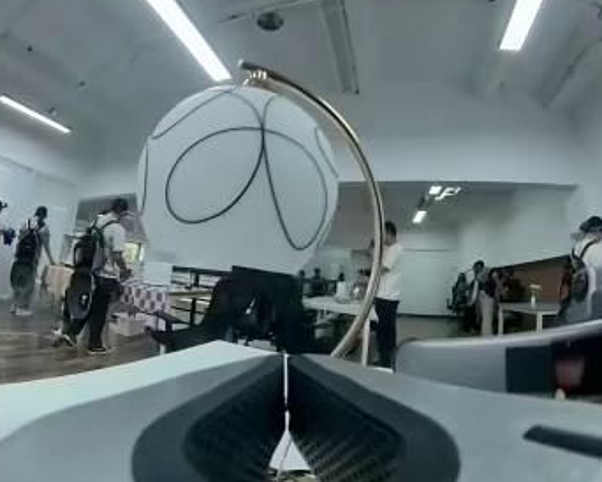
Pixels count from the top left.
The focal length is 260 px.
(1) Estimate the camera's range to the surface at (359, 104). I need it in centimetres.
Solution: 305.4 cm
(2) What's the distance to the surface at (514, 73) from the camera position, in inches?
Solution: 89.0 in
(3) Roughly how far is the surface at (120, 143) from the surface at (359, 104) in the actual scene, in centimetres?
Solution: 418.4 cm
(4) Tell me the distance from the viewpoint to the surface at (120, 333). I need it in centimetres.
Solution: 303.7 cm
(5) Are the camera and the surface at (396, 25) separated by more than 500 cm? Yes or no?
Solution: No
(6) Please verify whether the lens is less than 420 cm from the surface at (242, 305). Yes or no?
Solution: Yes
